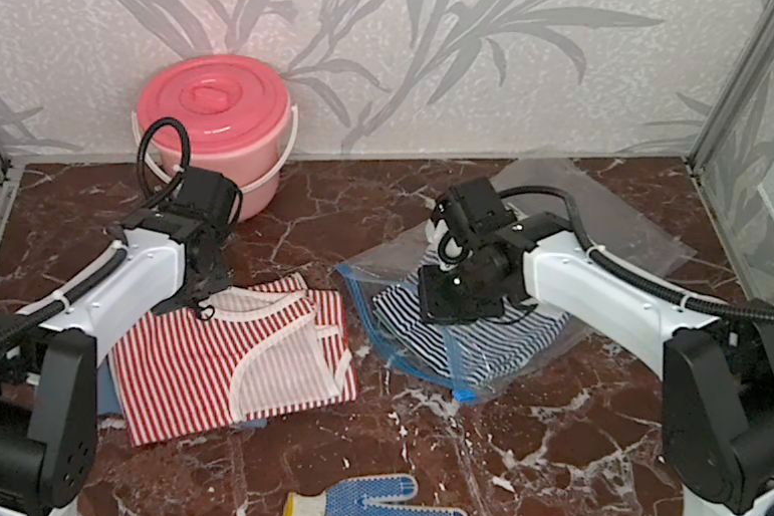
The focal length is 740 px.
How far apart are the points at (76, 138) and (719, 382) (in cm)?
103.2
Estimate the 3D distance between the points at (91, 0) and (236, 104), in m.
0.255
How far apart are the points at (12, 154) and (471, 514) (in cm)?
92.2
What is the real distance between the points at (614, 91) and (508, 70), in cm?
18.5
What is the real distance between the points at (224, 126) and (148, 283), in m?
0.415
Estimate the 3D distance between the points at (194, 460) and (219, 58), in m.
0.587
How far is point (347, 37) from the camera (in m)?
1.099
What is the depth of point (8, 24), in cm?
107.2
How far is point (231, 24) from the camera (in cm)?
107.8
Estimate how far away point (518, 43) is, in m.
1.113
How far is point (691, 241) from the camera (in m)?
1.127
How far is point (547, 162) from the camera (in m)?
1.221
